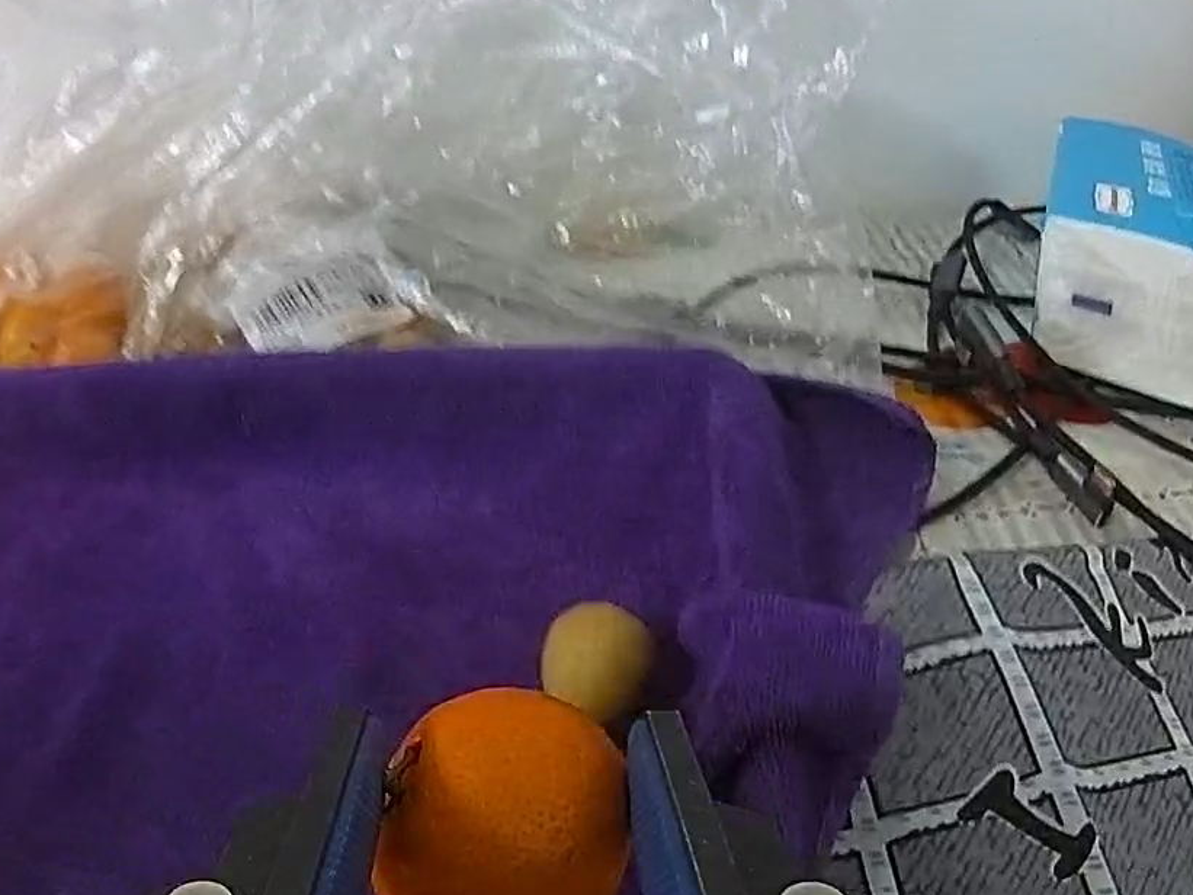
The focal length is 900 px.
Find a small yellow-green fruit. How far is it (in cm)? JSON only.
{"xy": [597, 655], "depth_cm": 17.6}
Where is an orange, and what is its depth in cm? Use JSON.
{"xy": [500, 852], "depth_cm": 10.2}
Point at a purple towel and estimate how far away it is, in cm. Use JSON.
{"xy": [105, 603], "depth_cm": 22.9}
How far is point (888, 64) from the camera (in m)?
0.34
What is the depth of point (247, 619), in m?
0.22
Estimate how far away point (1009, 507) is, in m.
0.22
